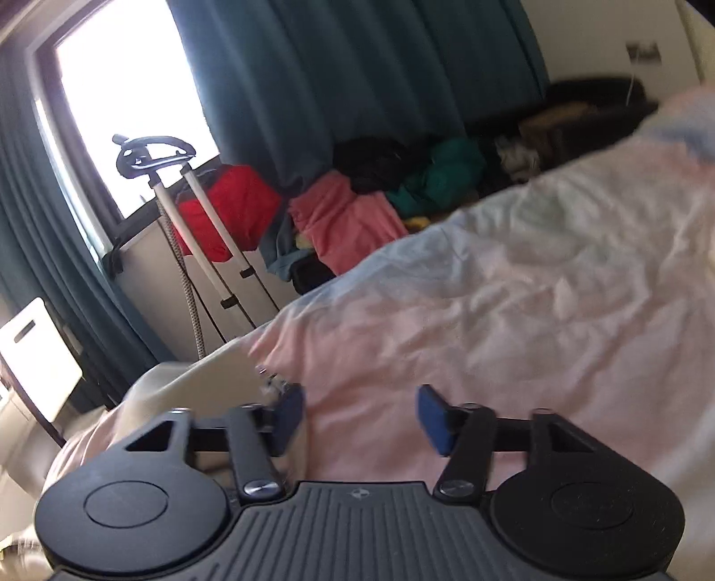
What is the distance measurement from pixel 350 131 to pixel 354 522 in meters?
1.25

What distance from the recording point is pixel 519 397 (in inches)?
7.90

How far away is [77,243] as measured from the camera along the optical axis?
2.885ft

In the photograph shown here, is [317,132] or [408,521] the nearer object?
[408,521]

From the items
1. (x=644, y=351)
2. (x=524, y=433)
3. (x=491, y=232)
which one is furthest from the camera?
(x=491, y=232)

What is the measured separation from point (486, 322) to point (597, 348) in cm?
9.6

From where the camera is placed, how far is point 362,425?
0.769 ft

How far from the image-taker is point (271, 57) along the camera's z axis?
2.769ft

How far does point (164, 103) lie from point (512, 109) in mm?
1455

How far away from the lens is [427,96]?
112.6cm

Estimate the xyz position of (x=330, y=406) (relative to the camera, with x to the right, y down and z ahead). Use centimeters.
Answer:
(-2.4, 7.6, 26.0)

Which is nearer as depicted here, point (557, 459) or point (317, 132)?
point (557, 459)

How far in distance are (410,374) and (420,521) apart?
20.5 centimetres

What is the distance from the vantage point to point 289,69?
88.3 cm

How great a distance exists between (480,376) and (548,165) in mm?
995

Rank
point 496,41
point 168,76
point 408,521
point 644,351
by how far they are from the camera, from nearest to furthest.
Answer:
point 408,521
point 644,351
point 168,76
point 496,41

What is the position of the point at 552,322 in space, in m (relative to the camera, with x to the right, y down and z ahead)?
(0.153, 0.010, 0.235)

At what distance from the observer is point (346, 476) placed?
7.95 inches

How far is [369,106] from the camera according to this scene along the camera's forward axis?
3.444ft

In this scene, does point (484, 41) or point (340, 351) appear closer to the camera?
point (340, 351)

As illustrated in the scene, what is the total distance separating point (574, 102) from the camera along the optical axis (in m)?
1.15

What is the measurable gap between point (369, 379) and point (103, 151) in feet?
4.45

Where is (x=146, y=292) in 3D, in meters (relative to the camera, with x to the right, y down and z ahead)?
(-0.878, -0.075, 1.173)
